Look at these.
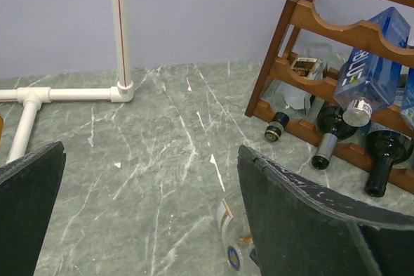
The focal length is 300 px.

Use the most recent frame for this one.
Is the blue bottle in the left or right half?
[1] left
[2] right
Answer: 2
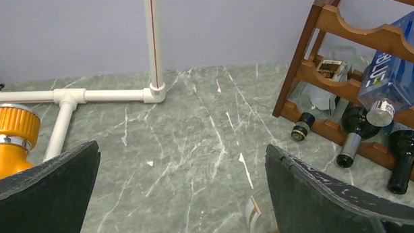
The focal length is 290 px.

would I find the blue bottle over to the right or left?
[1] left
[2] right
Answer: 2
